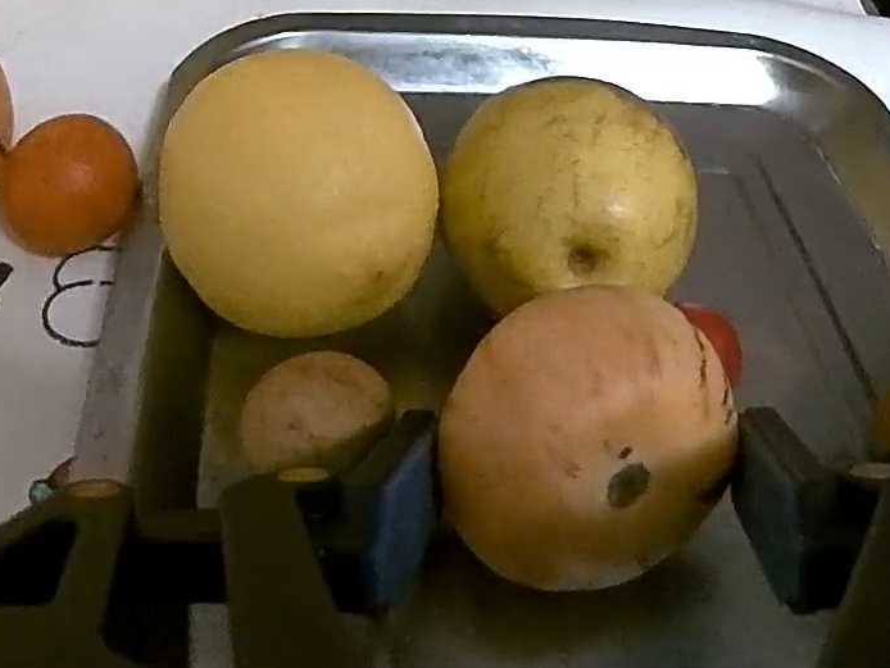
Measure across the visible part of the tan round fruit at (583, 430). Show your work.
True size ≈ 4.6 cm
Edge pixels: (549, 295), (621, 581)
Size in the image = √((621 - 549)² + (581 - 295)²) = 295 px
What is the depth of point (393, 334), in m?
0.19
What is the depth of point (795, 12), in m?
0.33
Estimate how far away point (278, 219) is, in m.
0.16
